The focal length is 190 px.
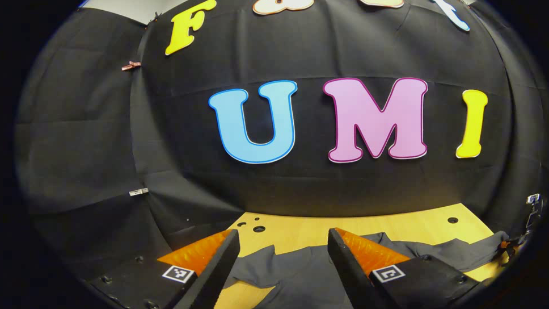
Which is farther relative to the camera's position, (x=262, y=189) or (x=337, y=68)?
(x=262, y=189)

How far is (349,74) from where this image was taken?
0.471m

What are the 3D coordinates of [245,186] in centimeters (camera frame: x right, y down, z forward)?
(-12.2, 15.4, 75.0)

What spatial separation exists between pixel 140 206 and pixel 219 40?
0.919 metres

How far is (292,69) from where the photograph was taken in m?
0.531

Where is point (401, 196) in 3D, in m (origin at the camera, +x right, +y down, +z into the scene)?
(0.489, 0.191, 0.559)

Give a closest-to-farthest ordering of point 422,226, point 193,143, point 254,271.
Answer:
1. point 254,271
2. point 422,226
3. point 193,143

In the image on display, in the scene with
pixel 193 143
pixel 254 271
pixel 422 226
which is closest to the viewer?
pixel 254 271

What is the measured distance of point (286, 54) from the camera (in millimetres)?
519

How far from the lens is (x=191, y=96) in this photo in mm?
656

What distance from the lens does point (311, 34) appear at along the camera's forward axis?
470 millimetres

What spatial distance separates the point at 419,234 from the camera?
16.98 inches

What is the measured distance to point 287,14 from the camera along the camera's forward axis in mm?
463

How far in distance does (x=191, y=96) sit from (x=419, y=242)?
3.452ft

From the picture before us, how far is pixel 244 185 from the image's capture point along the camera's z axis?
747 millimetres

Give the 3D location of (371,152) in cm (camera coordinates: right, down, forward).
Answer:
(31.7, -0.6, 53.2)

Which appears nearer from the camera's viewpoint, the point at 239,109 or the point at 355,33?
the point at 355,33

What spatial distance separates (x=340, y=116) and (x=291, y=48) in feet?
1.001

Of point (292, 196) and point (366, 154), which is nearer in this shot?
point (366, 154)

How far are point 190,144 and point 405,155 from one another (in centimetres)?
84.0

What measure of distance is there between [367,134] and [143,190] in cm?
98.4

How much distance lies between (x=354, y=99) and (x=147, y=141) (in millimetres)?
918

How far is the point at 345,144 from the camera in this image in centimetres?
55.4
